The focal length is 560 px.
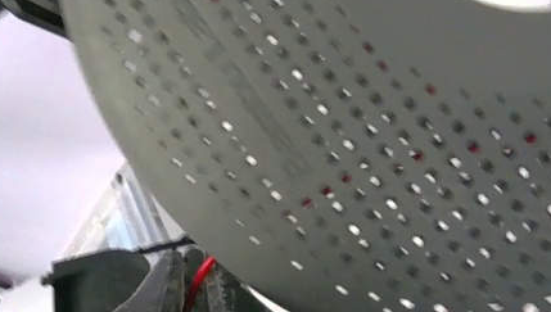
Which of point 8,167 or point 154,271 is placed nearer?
point 154,271

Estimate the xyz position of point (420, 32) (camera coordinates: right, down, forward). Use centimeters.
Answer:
(2.6, -2.3, 11.0)

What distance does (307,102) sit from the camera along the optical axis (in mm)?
109

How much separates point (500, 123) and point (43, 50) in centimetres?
55.7

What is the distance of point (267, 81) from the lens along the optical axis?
10.9cm

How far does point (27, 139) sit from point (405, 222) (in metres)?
0.60

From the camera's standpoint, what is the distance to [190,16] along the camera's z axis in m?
0.11

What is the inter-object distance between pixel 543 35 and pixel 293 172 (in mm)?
51

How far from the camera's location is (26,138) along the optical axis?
0.62 m

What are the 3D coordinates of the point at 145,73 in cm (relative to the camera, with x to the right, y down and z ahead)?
(-2.7, -1.7, 11.0)

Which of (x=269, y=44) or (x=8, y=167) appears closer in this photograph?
(x=269, y=44)

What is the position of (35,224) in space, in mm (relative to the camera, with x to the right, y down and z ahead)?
(-317, 88, 684)

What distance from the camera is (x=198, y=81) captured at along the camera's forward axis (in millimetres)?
110

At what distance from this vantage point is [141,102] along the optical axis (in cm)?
11.0

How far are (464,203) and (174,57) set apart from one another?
63mm

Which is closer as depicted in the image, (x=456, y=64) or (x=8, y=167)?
(x=456, y=64)

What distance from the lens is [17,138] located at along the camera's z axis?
2.009ft

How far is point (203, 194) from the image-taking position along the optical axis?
111 mm

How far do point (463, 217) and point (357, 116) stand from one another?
1.08 inches

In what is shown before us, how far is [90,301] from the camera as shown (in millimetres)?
367
